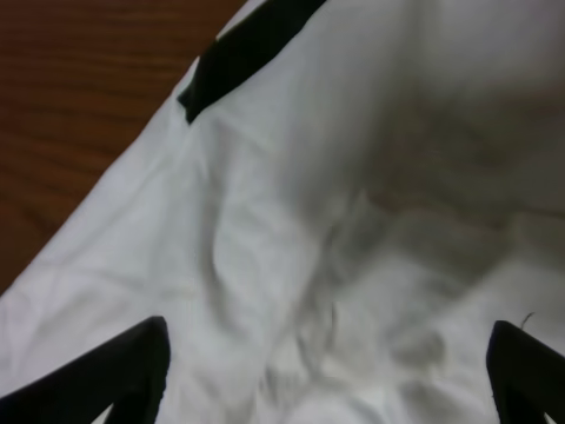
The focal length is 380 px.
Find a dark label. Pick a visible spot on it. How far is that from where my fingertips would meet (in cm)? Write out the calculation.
Where the fingertips would meet: at (327, 350), depth ≈ 9.5 cm
Dark label: at (244, 53), depth ≈ 16.5 cm
Forward = object depth - fingertip depth = 16.5 - 9.5 = 7.0 cm
Right of the fingertips ≈ -3.6 cm
Down from the fingertips ≈ -10.3 cm
Straight-line distance = sqrt(forward^2 + right^2 + down^2) = sqrt(7.0^2 + (-3.6)^2 + (-10.3)^2) = 13.0 cm
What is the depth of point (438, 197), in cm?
14.6
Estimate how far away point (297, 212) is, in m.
0.161
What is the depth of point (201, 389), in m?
0.172
